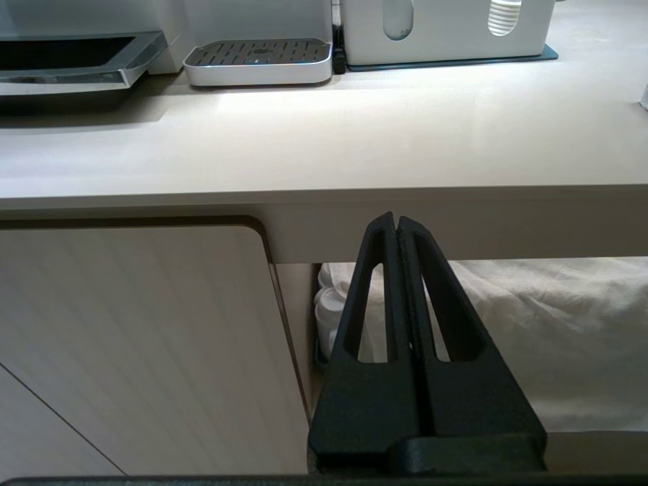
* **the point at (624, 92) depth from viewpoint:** 19.9 inches
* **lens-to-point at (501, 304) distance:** 27.5 inches
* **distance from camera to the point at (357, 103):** 20.7 inches
